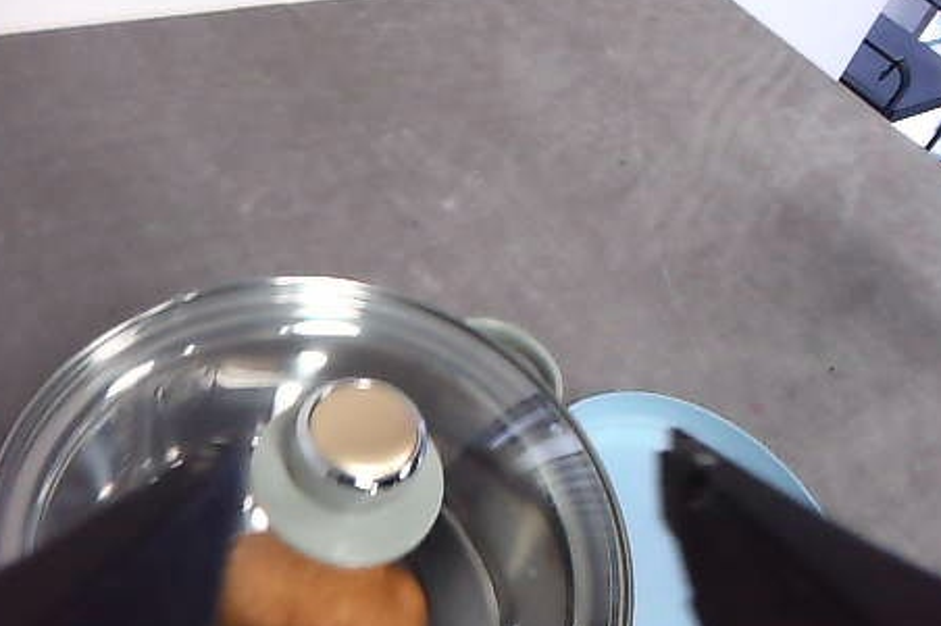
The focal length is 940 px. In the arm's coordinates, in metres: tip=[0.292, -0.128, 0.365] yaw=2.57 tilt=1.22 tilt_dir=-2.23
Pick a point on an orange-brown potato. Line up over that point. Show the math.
Orange-brown potato: at (323, 614)
Spot straight below the gripper: below the image
Gap right in the image ≈ 0.005 m
Gap up in the image ≈ 0.118 m
Image right, in the arm's axes = (cos(yaw), sin(yaw)) = (cos(2.57), sin(2.57)) = (-0.841, 0.541)
Image up, in the arm's axes = (-sin(yaw), cos(yaw)) = (-0.541, -0.841)
Move = gap right × image right + gap up × image up = 0.005 × (-0.841, 0.541) + 0.118 × (-0.541, -0.841) = (-0.068, -0.097) m
Target = tip + move = (0.292, -0.128) + (-0.068, -0.097) = (0.224, -0.225) m
Distance to move = √((-0.068)² + (-0.097)²) = 0.118 m
Lined up to begin with (within 0.02 m)? 0.118 ≥ 0.02, so no
